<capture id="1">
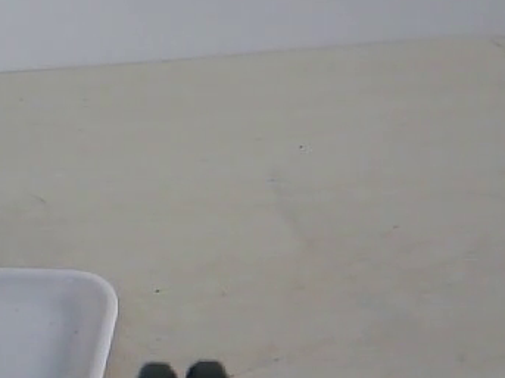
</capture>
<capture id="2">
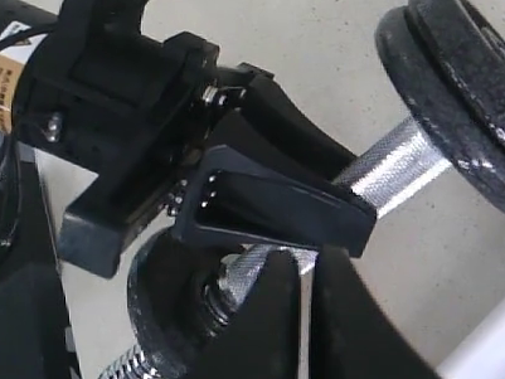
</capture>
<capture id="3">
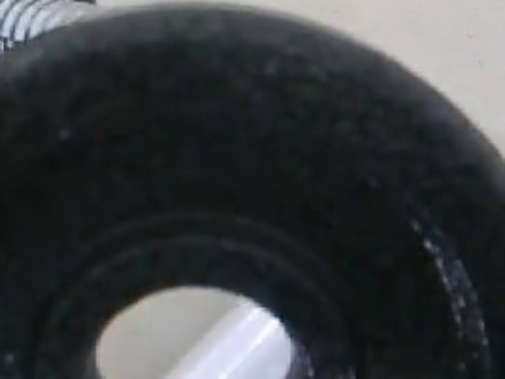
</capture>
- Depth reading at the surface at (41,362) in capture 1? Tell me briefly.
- About 34.9 cm.
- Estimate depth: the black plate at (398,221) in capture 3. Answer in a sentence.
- It's 9.7 cm away.
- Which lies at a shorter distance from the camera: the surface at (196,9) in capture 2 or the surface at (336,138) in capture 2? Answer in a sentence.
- The surface at (336,138) in capture 2 is nearer the lens.
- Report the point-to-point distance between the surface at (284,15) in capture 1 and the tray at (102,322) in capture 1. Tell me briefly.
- Straight line: 38.2 cm.
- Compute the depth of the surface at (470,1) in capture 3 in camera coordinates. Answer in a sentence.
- Its depth is about 37.8 cm.
